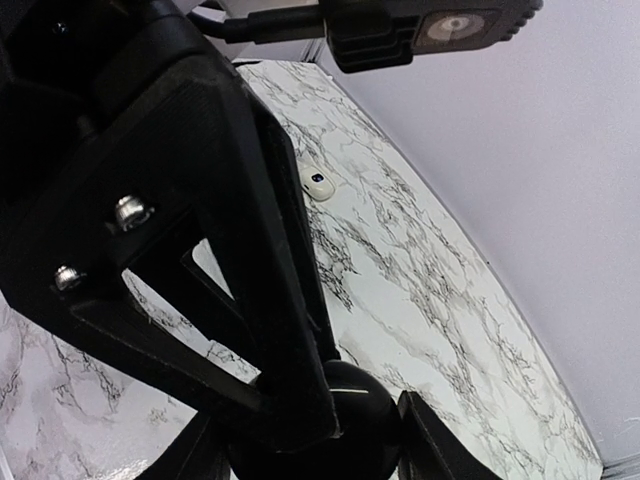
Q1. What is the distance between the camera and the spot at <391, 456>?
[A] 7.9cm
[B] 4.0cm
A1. A

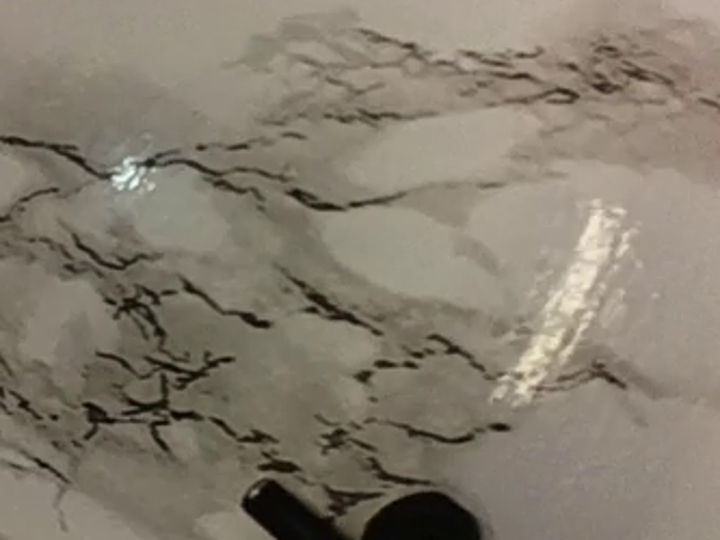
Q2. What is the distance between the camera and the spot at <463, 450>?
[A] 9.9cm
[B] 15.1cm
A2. A

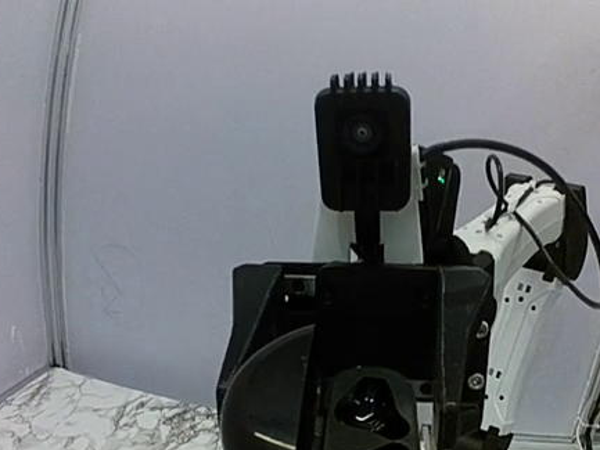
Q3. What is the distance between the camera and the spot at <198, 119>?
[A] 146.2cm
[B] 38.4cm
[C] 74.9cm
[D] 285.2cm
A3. C

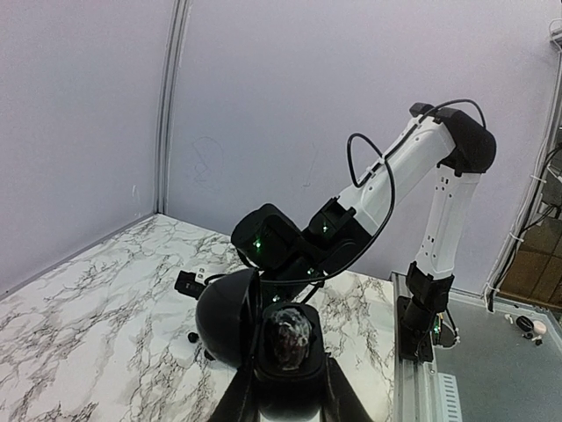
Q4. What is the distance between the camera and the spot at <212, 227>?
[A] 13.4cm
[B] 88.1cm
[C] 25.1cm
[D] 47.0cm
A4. B

